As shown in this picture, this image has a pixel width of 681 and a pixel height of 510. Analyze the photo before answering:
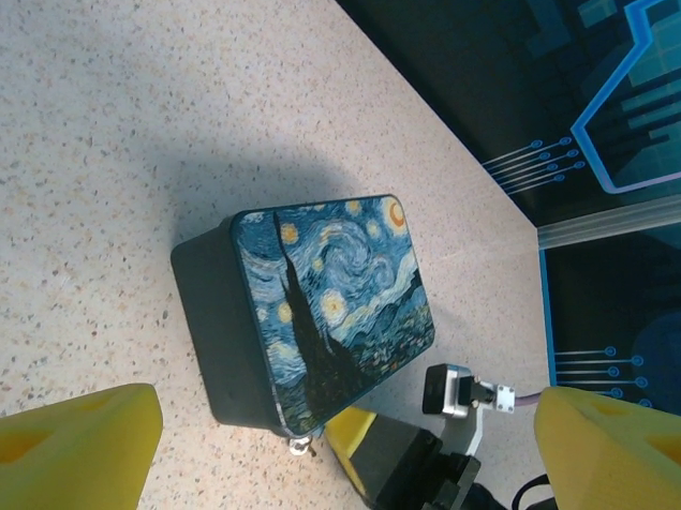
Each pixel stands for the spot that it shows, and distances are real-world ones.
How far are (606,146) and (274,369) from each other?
69.3 cm

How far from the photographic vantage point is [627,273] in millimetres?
790

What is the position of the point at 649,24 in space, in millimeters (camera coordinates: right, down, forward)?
(366, -274, 488)

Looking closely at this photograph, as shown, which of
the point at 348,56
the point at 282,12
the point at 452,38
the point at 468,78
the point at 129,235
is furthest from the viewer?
the point at 468,78

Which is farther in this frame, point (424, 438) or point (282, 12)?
point (282, 12)

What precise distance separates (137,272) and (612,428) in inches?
9.89

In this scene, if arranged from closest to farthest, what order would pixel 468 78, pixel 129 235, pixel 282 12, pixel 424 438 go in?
pixel 129 235
pixel 424 438
pixel 282 12
pixel 468 78

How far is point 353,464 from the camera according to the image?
28.5 centimetres

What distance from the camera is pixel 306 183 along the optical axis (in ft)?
1.253

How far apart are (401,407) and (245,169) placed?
273 millimetres

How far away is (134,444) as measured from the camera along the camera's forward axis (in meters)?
0.084

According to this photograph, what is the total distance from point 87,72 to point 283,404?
233 mm

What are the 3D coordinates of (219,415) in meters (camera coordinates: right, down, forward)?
(-0.077, 0.102, 0.264)

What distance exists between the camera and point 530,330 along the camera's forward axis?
2.382 feet

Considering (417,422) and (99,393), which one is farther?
(417,422)

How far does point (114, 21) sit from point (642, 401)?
88.7cm

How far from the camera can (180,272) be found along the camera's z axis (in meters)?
0.263

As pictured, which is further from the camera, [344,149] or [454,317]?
[454,317]

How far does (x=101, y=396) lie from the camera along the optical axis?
0.270ft

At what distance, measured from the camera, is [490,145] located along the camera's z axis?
704 mm

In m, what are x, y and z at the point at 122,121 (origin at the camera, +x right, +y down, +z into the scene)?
(-0.140, -0.086, 0.266)

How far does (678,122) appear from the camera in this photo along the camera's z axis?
61.3 centimetres

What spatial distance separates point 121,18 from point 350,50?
0.889 feet
